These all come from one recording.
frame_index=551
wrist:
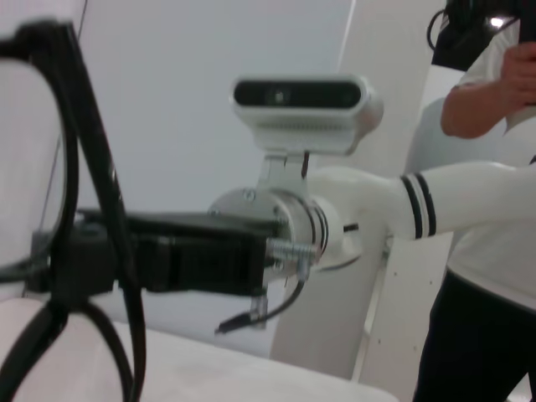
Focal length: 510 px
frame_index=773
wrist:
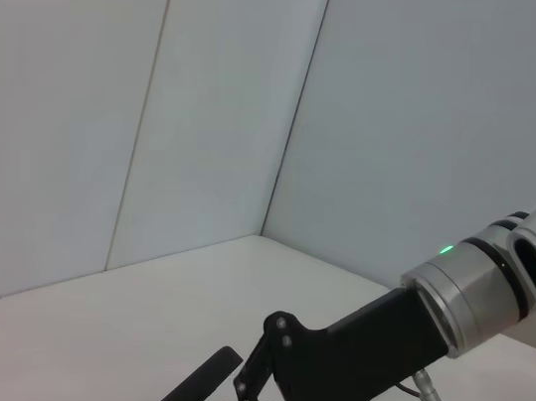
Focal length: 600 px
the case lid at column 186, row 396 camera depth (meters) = 0.325
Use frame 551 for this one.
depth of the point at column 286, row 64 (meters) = 0.753
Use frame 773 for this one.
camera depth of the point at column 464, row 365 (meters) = 0.713
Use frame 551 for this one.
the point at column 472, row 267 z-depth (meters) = 0.994
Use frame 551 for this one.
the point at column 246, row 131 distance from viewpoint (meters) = 0.760
